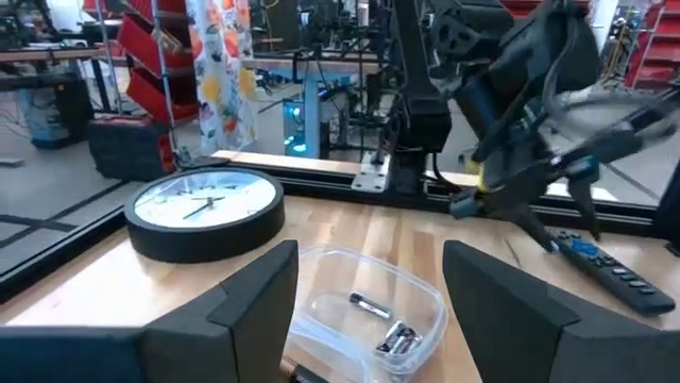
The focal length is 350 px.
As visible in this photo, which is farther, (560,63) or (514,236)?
(514,236)

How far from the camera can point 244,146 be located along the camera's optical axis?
3.191m

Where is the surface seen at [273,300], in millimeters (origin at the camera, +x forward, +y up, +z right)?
(75, -23, -15)

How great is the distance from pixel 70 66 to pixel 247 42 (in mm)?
1926

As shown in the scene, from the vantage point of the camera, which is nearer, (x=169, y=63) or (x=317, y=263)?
(x=317, y=263)

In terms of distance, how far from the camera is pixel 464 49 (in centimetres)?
33.1

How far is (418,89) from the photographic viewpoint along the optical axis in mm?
479

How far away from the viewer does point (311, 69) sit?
201.4 centimetres

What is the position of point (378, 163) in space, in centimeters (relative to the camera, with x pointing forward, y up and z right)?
(61.6, 5.6, 6.5)

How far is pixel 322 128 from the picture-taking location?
8.087 ft

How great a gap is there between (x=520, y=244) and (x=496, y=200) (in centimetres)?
16.7

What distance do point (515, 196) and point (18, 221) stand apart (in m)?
2.692

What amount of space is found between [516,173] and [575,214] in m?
0.273

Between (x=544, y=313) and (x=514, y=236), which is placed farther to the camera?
(x=514, y=236)

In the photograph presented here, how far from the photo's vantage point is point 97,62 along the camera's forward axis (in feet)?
11.924

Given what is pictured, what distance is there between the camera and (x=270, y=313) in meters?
0.073

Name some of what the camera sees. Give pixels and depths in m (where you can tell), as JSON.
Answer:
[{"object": "round wall clock", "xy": [204, 214], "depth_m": 0.436}, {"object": "clear tub", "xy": [371, 313]}]

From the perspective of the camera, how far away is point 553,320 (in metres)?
0.060
